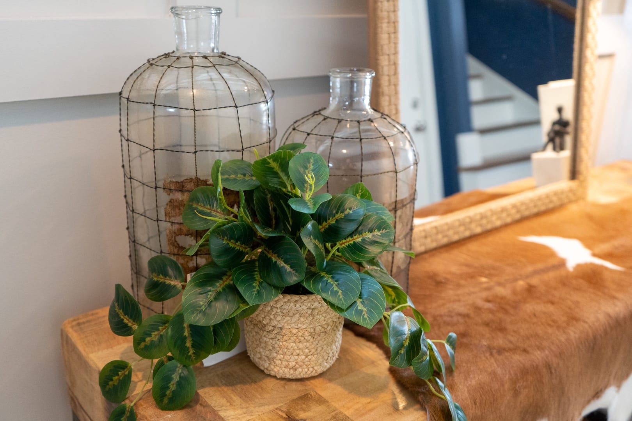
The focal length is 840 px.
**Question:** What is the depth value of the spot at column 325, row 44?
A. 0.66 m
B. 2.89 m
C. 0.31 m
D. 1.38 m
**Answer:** D

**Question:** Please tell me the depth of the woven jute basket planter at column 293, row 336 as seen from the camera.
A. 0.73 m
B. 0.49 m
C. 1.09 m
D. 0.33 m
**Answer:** C

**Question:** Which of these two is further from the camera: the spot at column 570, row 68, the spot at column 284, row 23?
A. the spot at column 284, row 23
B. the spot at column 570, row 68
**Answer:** B

